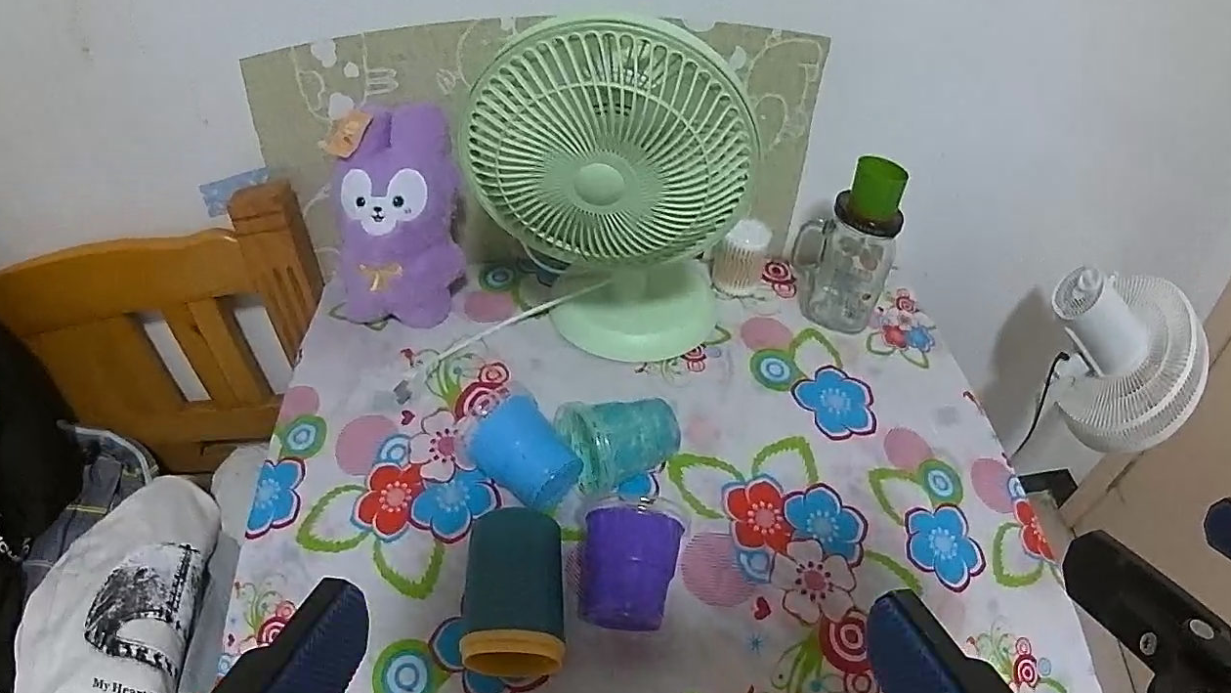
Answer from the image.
[request] If the purple plush toy were tagged 'large' and the blue cup at (511, 442) tagged 'small', would the tags be wrong?
[reply] No.
[request] If the photo were flipped upside down, which of the blue cup at (511, 442) or the purple plush toy would end up nearer the bottom edge?
[reply] The purple plush toy.
[request] If your backpack had only a little room left, which would be harder to squeeze in: the blue cup at (511, 442) or the purple plush toy?
[reply] The purple plush toy.
[request] Two claims: the purple cup at (631, 543) is to the left of the purple plush toy, or the purple cup at (631, 543) is to the right of the purple plush toy, from the camera's view. Which direction appears in the true claim: left or right?
[reply] Right.
[request] After a left-right mirror of this image, would the purple plush toy sit in the left or right half?
[reply] Right.
